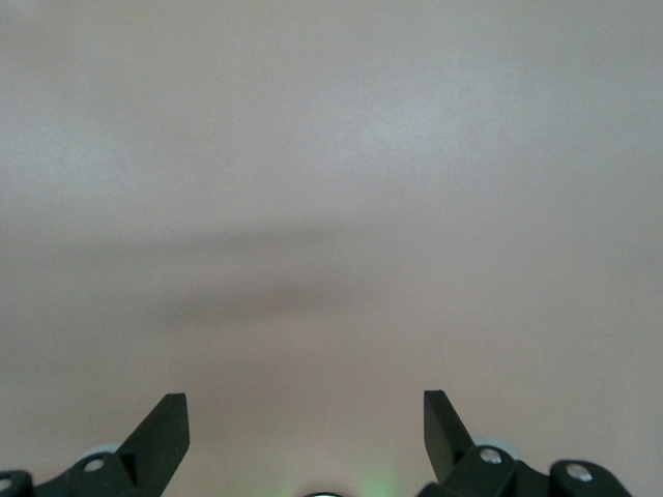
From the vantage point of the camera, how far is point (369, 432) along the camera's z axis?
68.8cm

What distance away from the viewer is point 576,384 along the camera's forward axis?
2.174 feet

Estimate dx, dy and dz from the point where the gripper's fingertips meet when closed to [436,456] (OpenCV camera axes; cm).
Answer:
(4.4, 0.7, -3.5)

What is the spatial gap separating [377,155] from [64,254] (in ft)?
1.708

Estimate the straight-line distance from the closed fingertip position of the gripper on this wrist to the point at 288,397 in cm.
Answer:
55.2

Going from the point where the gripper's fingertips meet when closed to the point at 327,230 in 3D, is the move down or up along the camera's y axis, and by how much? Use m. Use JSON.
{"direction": "up", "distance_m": 0.090}

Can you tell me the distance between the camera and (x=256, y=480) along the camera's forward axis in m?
0.708

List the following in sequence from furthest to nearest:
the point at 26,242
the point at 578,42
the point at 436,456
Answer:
the point at 26,242, the point at 578,42, the point at 436,456

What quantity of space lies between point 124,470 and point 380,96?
571 mm

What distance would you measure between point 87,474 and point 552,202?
65.7 centimetres

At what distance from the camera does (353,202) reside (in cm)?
61.4

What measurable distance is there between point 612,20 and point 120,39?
0.700 meters

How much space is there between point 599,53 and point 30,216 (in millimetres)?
889

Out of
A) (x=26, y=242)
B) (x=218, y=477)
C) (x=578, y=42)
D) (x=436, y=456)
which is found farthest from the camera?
(x=218, y=477)

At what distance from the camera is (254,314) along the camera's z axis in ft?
2.139

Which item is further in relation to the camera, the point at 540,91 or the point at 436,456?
the point at 540,91

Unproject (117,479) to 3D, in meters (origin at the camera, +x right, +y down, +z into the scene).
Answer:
(-0.054, 0.057, 0.099)

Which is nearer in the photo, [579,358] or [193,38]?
[193,38]

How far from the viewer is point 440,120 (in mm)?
590

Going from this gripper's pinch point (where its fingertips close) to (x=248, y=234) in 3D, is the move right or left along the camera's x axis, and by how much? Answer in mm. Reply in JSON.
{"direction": "left", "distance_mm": 124}

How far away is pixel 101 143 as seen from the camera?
60.4cm

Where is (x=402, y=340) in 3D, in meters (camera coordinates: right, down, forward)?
(0.112, 0.147, 0.655)

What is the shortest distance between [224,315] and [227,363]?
0.281 ft

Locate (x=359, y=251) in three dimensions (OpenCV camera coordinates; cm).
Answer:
(4.0, 0.1, 62.8)

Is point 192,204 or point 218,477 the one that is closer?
point 192,204

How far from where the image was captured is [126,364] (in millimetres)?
673

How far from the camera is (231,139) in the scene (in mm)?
600
